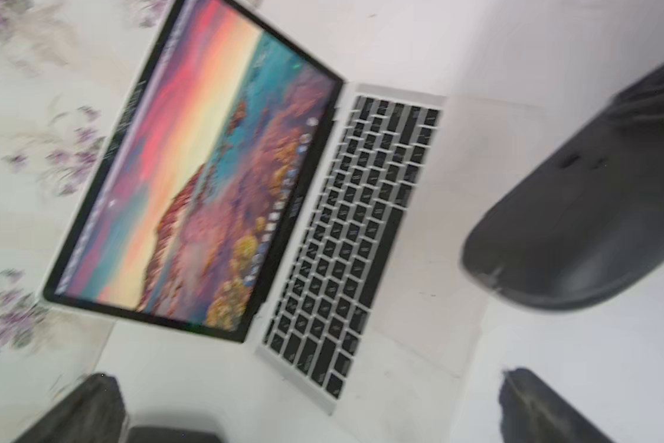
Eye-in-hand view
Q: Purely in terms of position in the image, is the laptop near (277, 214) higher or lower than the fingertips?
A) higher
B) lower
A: A)
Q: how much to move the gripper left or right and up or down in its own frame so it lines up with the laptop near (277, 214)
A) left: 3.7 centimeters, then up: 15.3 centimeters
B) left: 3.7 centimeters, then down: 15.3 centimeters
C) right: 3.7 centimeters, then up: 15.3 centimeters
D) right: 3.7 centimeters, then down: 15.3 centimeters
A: B)
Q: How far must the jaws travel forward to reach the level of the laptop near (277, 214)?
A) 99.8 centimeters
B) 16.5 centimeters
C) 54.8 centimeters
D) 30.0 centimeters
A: D)
